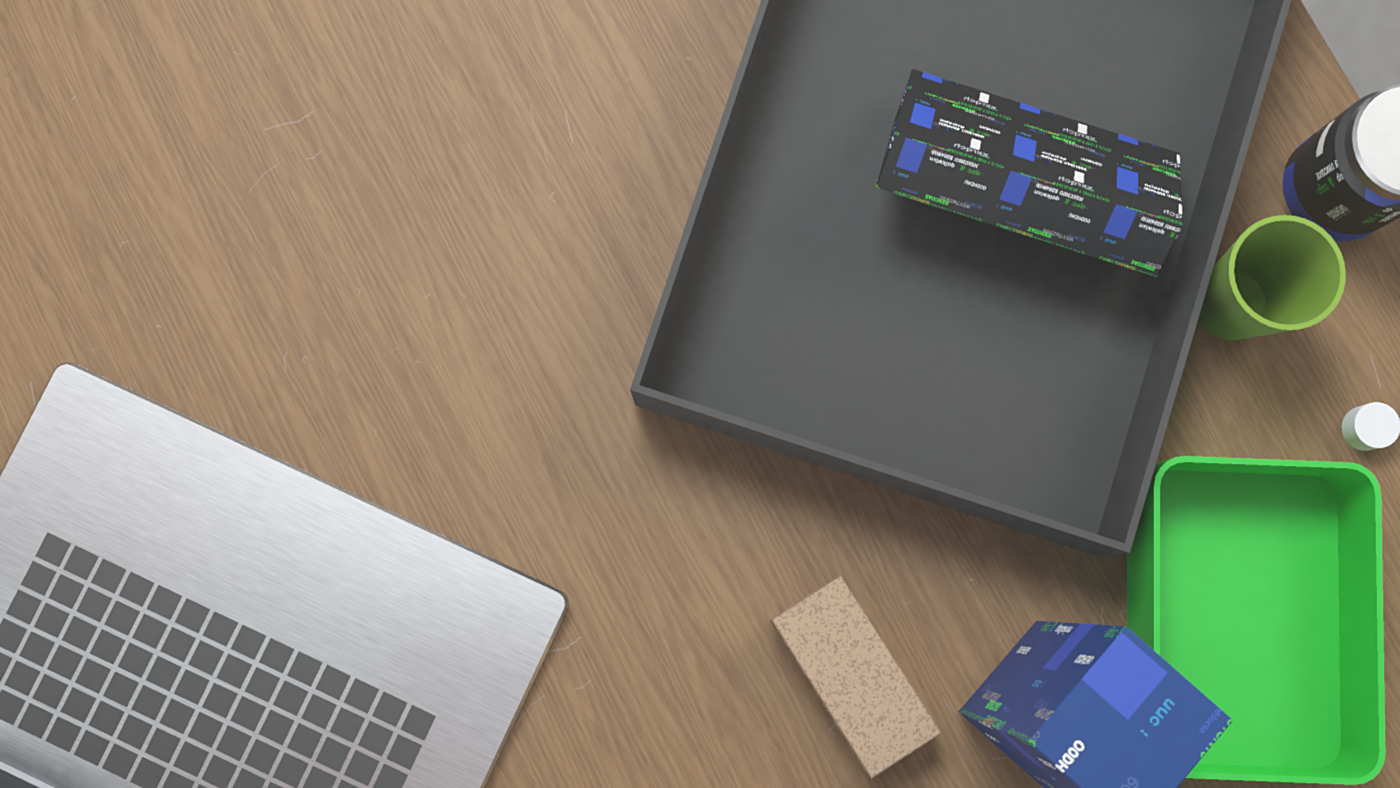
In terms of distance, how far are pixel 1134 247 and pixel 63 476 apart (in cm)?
65.8

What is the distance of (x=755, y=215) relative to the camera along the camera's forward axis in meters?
1.003

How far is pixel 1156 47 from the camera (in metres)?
1.017

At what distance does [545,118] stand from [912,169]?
0.243 meters

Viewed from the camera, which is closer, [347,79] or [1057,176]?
[1057,176]

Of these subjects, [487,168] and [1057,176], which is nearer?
[1057,176]

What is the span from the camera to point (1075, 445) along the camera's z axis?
38.75 inches

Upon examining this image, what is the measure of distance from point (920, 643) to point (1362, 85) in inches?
35.42

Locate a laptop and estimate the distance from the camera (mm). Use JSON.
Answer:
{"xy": [238, 616], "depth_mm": 961}

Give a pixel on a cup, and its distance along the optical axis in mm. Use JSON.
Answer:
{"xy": [1274, 280], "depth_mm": 978}

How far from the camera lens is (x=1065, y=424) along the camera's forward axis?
98.6 centimetres

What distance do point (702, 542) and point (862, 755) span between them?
16.0cm

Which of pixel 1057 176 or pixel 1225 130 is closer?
pixel 1057 176

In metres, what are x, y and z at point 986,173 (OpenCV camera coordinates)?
(0.166, -0.127, 0.918)

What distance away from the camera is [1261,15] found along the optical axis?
990 millimetres

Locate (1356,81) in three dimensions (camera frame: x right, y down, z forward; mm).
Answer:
(645, -307, 1561)

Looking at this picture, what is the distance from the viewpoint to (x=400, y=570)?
3.166 feet

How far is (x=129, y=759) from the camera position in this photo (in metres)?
0.950

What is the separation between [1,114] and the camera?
1.014 meters
